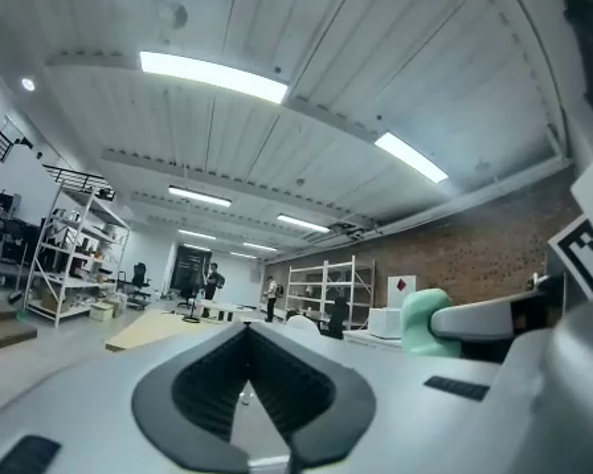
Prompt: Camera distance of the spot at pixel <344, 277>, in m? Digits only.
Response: 5.324

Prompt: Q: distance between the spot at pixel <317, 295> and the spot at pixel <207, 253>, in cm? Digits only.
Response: 338.7

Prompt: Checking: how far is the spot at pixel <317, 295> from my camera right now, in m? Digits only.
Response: 5.533

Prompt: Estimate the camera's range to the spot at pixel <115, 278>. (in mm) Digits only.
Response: 3206

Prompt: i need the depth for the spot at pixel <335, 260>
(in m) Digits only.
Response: 5.801

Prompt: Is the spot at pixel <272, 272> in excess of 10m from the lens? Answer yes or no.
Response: No

